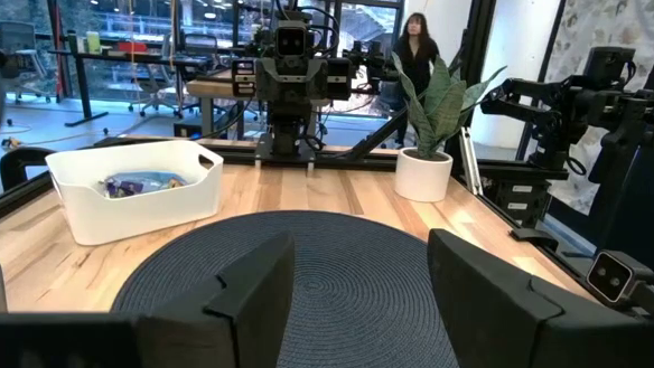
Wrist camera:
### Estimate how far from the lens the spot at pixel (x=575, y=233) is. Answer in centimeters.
roughly 266.0 cm

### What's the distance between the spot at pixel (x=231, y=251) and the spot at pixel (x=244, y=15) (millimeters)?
roughly 4587 mm

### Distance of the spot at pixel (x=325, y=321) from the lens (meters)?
roughly 0.340 m

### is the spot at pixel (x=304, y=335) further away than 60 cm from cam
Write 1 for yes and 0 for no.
0

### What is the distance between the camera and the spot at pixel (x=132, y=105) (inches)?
roughly 183.9 in

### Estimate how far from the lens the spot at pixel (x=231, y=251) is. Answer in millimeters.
roughly 442 mm

